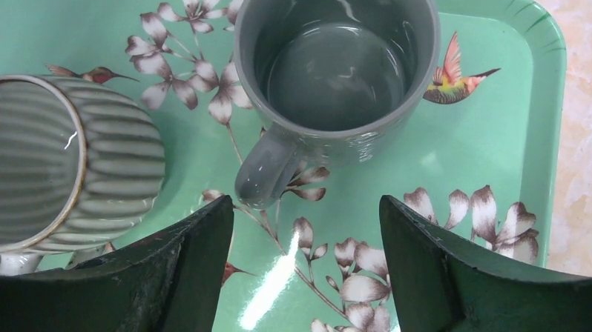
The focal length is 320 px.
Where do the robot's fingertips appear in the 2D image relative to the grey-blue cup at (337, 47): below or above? below
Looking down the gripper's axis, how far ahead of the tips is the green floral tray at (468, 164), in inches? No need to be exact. approximately 2 in
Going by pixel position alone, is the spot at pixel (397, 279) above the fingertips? no
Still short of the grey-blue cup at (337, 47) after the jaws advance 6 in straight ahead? no
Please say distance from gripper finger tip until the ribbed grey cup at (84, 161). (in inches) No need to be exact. approximately 4 in
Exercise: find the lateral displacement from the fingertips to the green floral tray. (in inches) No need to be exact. right: 4 in
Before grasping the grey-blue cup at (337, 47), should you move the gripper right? yes
